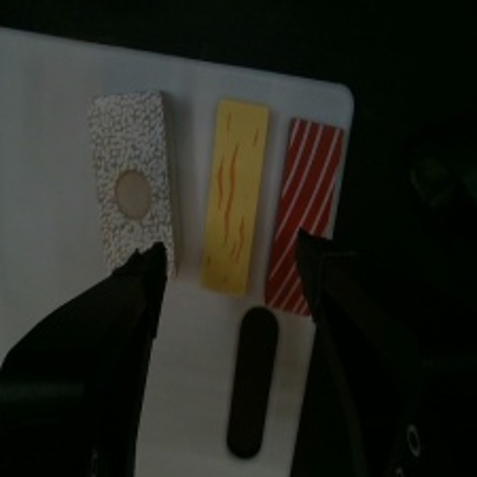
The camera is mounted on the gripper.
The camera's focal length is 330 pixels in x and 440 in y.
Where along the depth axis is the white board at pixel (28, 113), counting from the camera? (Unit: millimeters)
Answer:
Roughly 177 millimeters.
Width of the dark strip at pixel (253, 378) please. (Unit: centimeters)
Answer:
Roughly 2.1 centimeters.
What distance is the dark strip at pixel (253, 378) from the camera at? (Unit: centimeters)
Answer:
Roughly 19.6 centimeters.
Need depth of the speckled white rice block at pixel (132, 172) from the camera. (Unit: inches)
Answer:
Roughly 6.2 inches.
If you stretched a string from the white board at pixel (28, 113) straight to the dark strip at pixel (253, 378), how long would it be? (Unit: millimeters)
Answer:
Roughly 168 millimeters.
